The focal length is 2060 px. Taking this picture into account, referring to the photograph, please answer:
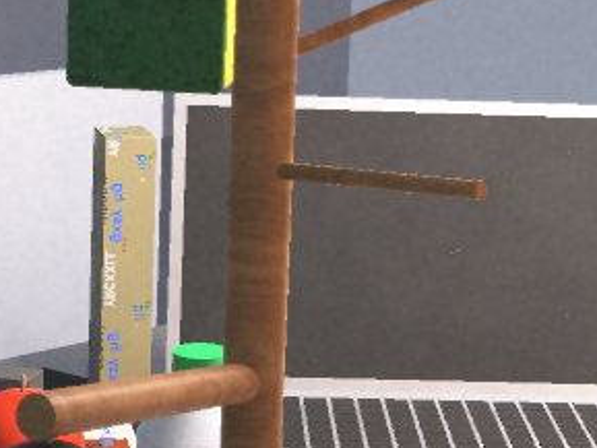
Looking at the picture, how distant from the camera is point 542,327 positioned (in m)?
1.476

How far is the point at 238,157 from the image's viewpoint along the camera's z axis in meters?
0.674

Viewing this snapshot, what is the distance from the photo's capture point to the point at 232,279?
68.3 centimetres

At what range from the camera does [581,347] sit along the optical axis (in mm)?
1478

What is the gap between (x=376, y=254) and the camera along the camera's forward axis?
4.825 feet

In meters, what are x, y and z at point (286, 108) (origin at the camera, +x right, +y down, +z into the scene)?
(-0.004, -0.038, 0.670)

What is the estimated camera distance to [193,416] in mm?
1066

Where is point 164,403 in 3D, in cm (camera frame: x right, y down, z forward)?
(-4.1, 5.4, 62.9)

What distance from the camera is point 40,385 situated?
57.23 inches

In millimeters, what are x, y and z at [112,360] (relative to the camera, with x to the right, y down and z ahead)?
(-130, 96, 1455)

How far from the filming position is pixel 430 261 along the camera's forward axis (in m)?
1.473

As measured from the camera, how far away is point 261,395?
2.259 feet
